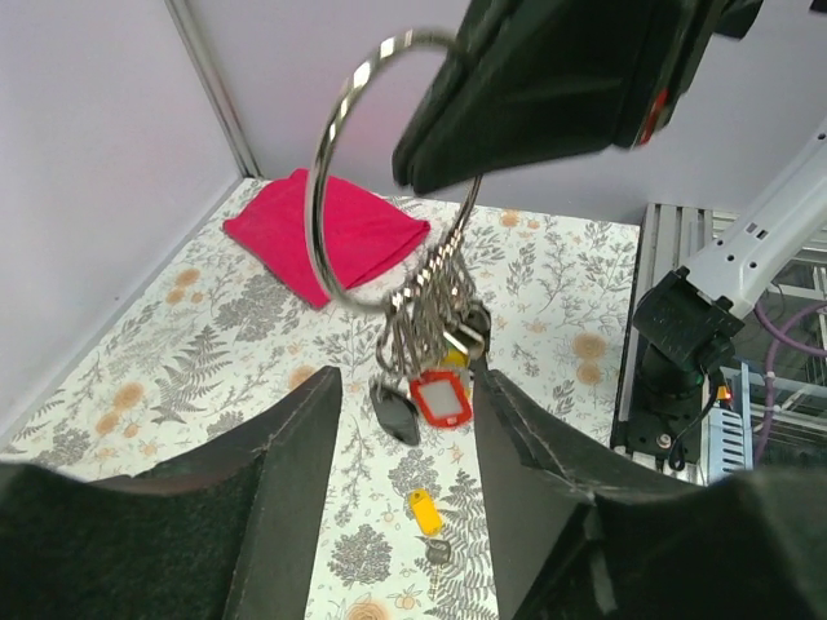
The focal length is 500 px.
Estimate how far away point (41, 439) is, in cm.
62.6
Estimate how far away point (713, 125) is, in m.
0.66
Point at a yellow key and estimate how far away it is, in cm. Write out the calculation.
Position in the image: (427, 516)
Endpoints: (414, 491), (436, 533)
Size in pixels = √((436 − 414)² + (533 − 491)²) = 47 px
Actual size ≈ 4.7 cm
Distance = focal length × actual size ÷ size in pixels = 500 × 4.7 ÷ 47 = 50.0 cm
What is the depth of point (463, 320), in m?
0.20
